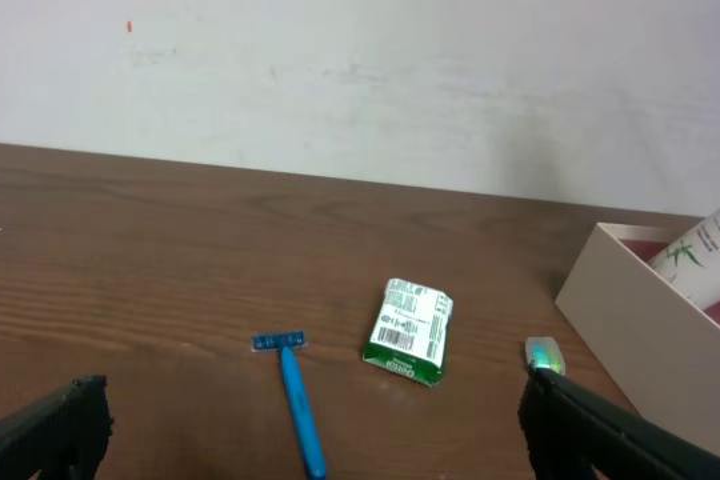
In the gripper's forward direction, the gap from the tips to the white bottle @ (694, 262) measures 7.7 inches.
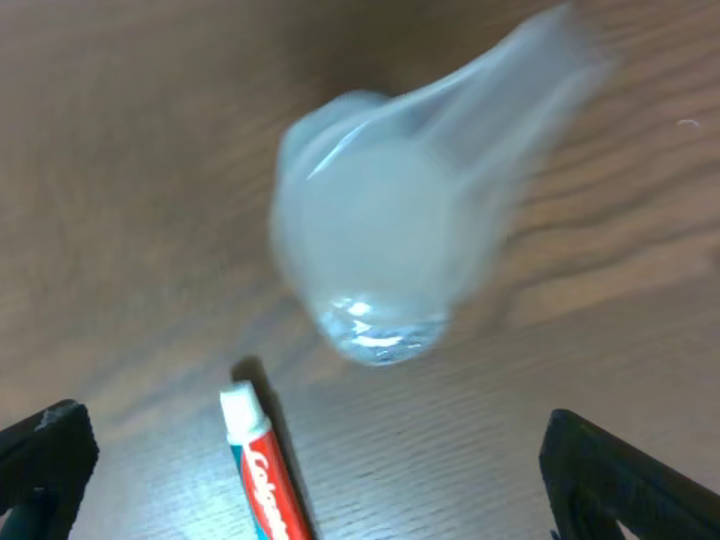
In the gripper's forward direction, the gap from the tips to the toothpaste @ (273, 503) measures 3.6 inches.
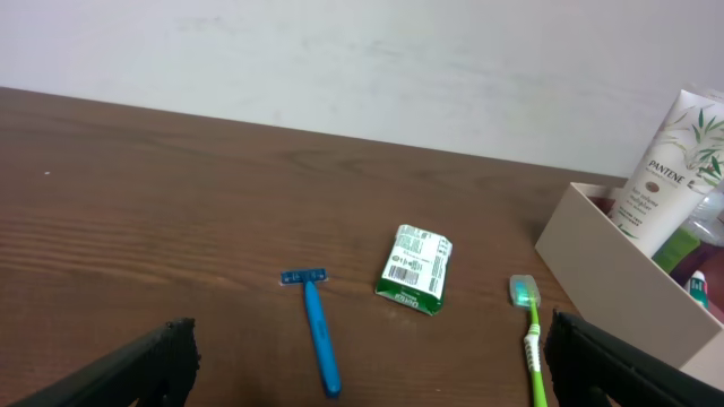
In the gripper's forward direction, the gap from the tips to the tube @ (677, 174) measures 8.3 inches.
